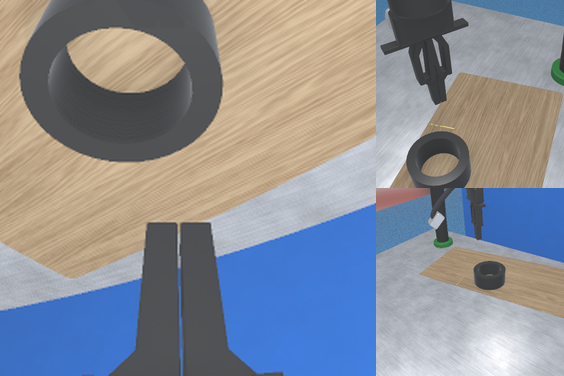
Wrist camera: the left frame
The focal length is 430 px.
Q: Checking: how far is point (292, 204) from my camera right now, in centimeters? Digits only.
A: 37.6
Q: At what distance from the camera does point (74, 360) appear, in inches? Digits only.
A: 30.7
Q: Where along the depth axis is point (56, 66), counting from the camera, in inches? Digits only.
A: 8.9
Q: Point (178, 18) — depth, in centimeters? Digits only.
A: 18.5
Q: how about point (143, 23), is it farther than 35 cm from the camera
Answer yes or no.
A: no
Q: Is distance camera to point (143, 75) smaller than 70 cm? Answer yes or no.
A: yes
